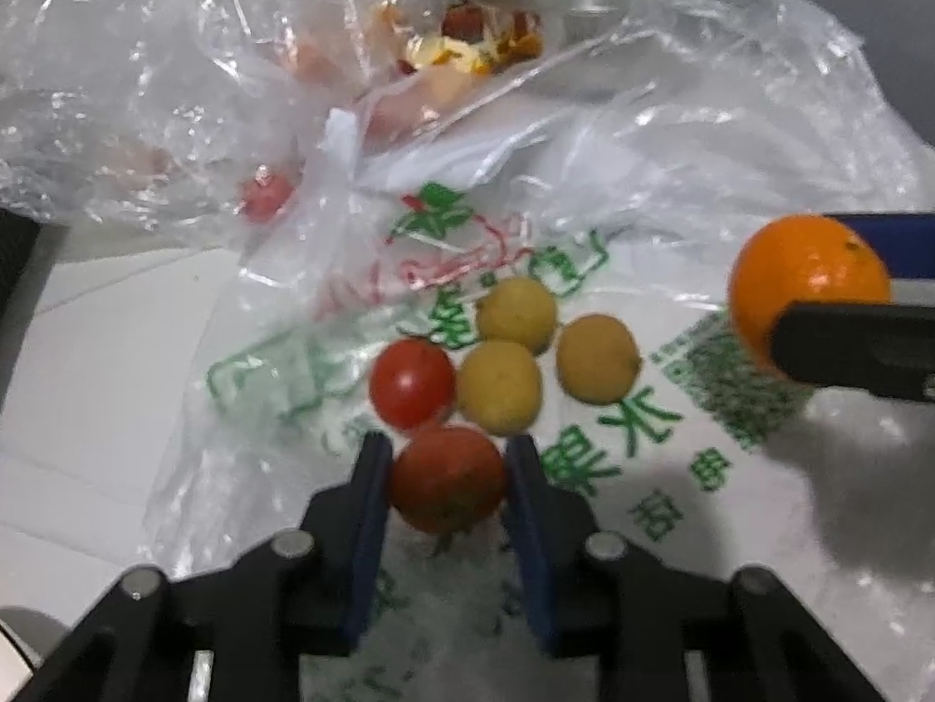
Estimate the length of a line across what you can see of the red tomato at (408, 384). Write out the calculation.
True size ≈ 2.5 cm
Edges: (371, 399), (453, 368)
Size in pixels = sqrt((453 - 371)^2 + (399 - 368)^2) = 88 px
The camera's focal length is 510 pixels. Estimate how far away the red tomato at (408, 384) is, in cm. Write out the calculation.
Depth = focal length * true size / size in pixels = 510 * 2.5 / 88 = 14.5 cm
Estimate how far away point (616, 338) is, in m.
0.140
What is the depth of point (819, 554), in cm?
10.1
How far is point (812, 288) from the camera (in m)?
0.089
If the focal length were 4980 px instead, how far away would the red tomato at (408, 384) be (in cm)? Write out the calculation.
Depth = focal length * true size / size in pixels = 4980 * 2.5 / 88 = 141.5 cm
